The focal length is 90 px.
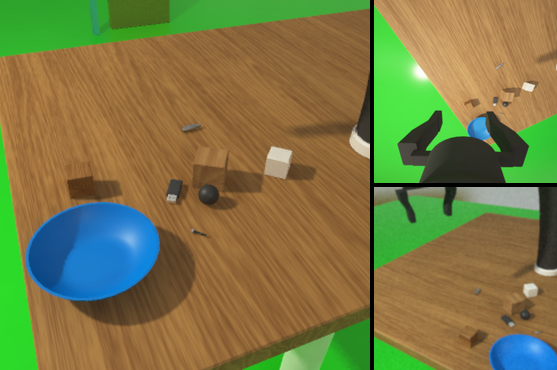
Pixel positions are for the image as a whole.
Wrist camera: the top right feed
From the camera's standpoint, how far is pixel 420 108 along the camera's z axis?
4.634ft

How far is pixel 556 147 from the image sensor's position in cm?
178.6

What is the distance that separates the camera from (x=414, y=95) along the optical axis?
1348 millimetres

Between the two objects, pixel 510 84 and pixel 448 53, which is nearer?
pixel 448 53

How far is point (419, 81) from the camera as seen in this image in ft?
4.212

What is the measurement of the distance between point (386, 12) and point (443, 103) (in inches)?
45.99

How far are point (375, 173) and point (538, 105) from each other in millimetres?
2920

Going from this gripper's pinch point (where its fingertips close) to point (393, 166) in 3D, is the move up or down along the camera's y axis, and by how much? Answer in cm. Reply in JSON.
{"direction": "down", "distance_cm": 136.1}

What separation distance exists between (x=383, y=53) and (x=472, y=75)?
4.397 ft

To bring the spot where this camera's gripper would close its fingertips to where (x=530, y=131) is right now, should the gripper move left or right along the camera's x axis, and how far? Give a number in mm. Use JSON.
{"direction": "right", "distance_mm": 1121}

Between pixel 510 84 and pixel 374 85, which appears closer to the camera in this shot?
pixel 510 84

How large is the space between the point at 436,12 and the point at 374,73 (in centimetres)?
140.7

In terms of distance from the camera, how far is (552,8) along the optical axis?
0.342 metres

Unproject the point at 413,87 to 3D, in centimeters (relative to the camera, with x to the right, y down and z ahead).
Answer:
(-71.7, -5.7, 130.8)

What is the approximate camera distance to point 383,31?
1084mm

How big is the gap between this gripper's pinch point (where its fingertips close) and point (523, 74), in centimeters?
38.7

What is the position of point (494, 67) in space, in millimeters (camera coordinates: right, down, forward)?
(121, -103, 401)

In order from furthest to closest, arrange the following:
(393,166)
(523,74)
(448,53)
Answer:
(393,166), (523,74), (448,53)

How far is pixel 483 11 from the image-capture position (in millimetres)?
337

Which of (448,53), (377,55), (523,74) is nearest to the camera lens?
(448,53)

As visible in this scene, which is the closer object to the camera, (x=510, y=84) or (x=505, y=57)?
(x=505, y=57)

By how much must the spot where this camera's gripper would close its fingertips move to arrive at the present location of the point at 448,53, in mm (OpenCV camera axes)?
(-68, -192, 225)

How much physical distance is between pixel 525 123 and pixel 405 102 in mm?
1479

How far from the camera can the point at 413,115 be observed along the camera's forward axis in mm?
1449

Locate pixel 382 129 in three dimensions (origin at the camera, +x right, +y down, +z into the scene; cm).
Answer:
(-132.0, 60.1, 150.6)

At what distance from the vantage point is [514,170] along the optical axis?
76.73 inches

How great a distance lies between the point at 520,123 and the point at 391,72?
59.55 inches
